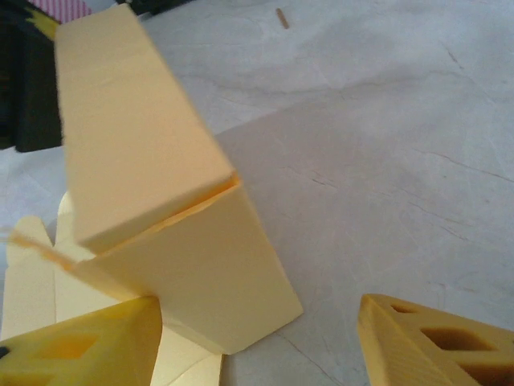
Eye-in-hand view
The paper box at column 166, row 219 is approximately 3.7 cm in width.
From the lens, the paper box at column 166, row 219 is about 7.3 cm away.
